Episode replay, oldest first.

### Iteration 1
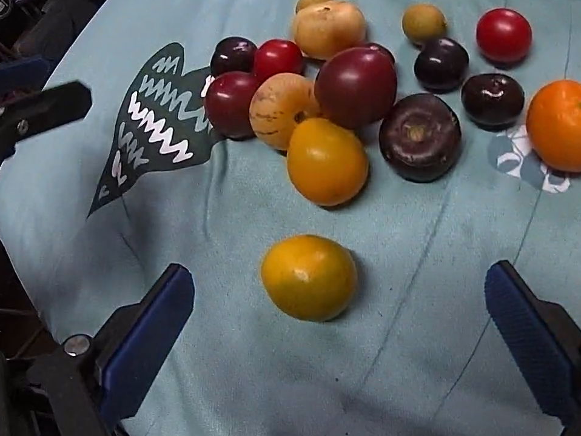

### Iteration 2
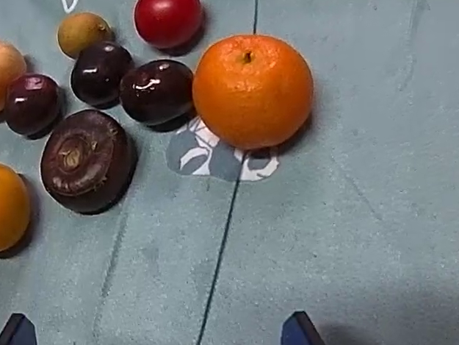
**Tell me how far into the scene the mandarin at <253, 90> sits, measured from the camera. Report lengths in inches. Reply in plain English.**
Looks like 5.7 inches.

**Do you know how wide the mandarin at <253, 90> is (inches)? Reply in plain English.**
That'd be about 1.7 inches.


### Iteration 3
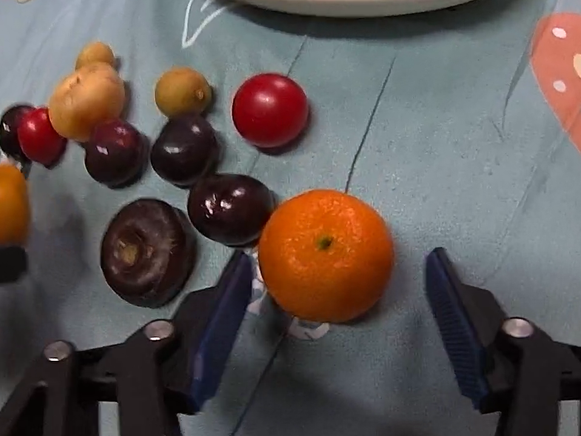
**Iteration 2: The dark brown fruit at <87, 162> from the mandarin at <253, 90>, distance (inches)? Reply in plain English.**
Close to 2.8 inches.

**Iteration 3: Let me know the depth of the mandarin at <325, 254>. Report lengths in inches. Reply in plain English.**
Maybe 4.1 inches.

